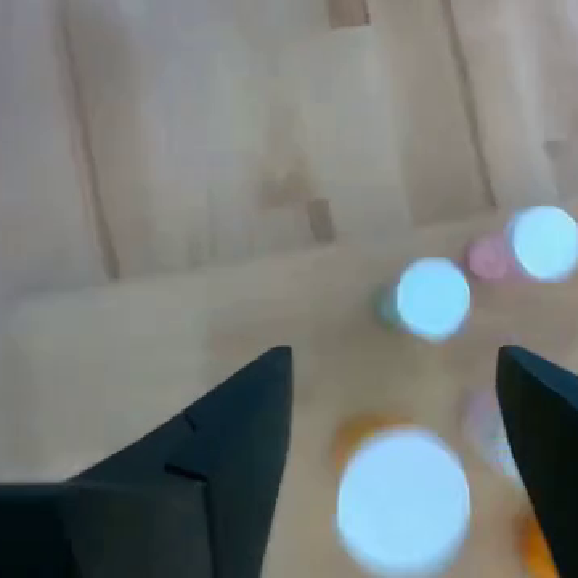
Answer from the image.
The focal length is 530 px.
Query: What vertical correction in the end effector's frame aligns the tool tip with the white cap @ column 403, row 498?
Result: down: 6.4 centimeters
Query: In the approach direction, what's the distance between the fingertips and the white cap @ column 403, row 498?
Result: about 3.6 centimeters
